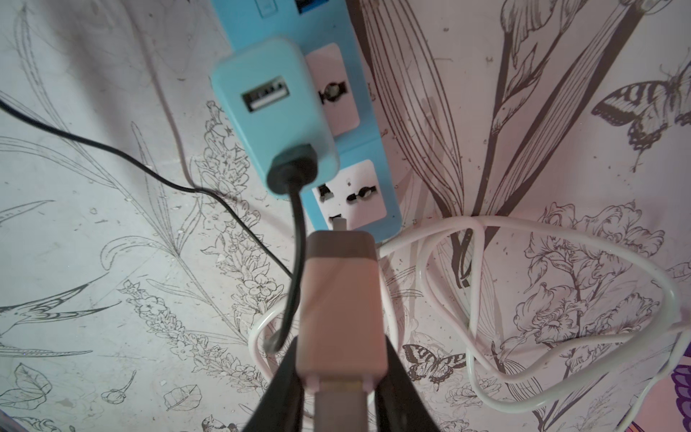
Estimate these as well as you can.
Would you say pixel (557, 169) lies more than 4 inches from where the camera is? Yes or no? yes
I want to know how far pixel (579, 402) is from pixel (229, 387). (in inches) Reply in plain English. Measured point to point, pixel (579, 402) and pixel (229, 387) are 17.4 inches apart.
Can you tell me which is farther away, pixel (607, 222) or pixel (579, 402)? Reply in plain English. Of pixel (607, 222) and pixel (579, 402), the more distant from the viewpoint is pixel (579, 402).
Not the pixel distance, the real one: how far is pixel (564, 99) from pixel (557, 169) (inches)? Reply in plain English. Pixel (557, 169) lies at a distance from pixel (564, 99) of about 1.8 inches.
Estimate the distance between the camera and pixel (229, 387). (in inches) Reply in plain English. Along the camera's viewing axis, pixel (229, 387) is 9.3 inches out.
Range to pixel (166, 201) (inches)? Reply in plain English. The camera sees pixel (166, 201) at a depth of 6.0 inches.
Say how far pixel (166, 201) is from pixel (493, 168). (in inches) Reply in plain English. The segment joining pixel (166, 201) and pixel (493, 168) has a length of 8.5 inches.
What's the depth to pixel (493, 168) (inches)? Reply in plain English. In this image, the depth of pixel (493, 168) is roughly 6.5 inches.
